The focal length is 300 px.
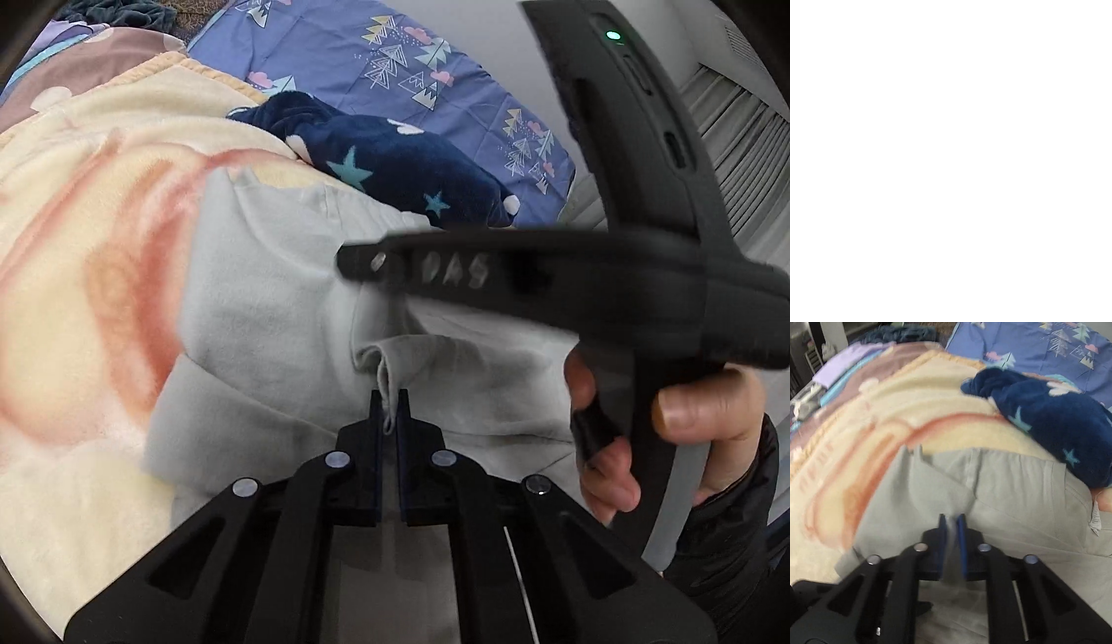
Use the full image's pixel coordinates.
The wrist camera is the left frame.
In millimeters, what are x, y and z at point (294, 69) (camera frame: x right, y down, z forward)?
(-262, -665, 569)

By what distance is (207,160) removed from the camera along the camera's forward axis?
0.149 meters

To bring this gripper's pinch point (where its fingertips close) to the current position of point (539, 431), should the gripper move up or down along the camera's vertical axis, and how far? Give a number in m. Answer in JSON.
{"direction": "down", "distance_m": 0.041}

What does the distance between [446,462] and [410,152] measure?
0.850 ft

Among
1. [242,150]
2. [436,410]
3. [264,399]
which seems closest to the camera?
[264,399]

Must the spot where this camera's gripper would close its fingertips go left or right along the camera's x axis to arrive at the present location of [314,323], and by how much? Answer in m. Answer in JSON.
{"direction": "left", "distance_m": 0.034}

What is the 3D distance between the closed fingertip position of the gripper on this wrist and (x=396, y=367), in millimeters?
15

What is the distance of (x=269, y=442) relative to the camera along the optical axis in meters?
0.090

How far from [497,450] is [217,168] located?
23.6cm

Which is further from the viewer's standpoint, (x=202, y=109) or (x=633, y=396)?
(x=202, y=109)

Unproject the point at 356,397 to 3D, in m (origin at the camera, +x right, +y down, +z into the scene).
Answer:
(-0.016, 0.032, 0.121)

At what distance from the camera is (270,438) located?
0.297ft

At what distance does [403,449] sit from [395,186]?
9.40 inches

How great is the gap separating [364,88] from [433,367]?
0.849 meters

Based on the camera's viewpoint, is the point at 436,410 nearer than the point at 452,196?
Yes

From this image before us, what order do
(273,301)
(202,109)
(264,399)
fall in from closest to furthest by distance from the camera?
(264,399)
(273,301)
(202,109)

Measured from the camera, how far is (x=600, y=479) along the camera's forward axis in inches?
2.98

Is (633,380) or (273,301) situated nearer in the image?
(633,380)

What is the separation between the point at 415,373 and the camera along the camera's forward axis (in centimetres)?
14.4

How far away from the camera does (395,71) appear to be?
669 millimetres

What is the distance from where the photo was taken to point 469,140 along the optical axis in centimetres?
85.4

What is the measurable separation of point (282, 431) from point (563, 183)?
1.366 metres

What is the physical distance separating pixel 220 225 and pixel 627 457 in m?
0.187

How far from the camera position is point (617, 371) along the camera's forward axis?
0.069 m

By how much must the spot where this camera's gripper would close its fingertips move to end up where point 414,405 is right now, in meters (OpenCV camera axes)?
(0.010, 0.005, 0.007)

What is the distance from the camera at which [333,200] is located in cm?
19.3

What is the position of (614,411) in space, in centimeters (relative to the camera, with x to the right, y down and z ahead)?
(6.8, 2.8, 7.2)
